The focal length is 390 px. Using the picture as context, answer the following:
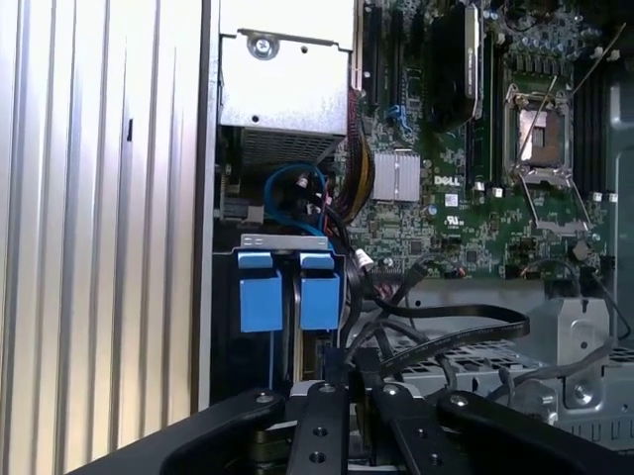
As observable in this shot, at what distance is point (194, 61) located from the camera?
0.343 m

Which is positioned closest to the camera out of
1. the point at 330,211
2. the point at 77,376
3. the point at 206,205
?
the point at 206,205

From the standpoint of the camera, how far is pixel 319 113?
191 millimetres

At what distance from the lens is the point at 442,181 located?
0.364m

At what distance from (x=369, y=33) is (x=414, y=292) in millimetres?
239

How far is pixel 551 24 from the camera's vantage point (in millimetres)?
388

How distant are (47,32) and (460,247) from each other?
40.0cm

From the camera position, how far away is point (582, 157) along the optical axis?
394 millimetres

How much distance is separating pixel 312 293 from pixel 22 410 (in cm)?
27.6

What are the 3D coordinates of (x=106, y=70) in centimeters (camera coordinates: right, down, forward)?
(-17.7, -14.4, 32.5)

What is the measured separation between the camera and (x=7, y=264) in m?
0.304

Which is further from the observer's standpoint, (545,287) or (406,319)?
(545,287)

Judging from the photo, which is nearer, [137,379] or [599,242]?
[137,379]

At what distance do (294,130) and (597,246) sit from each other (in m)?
0.375

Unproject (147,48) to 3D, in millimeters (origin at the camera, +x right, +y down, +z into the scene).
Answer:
(-147, -166, 333)

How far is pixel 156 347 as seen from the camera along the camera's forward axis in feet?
1.084

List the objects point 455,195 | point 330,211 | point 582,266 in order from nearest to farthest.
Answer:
point 330,211 < point 455,195 < point 582,266

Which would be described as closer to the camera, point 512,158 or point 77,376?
point 77,376

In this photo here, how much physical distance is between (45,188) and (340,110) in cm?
26.0

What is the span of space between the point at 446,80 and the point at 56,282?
0.354 metres

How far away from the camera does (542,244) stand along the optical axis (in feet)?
1.276

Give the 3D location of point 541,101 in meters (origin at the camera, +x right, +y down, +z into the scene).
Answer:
(0.222, -0.140, 0.385)

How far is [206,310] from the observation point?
0.577ft
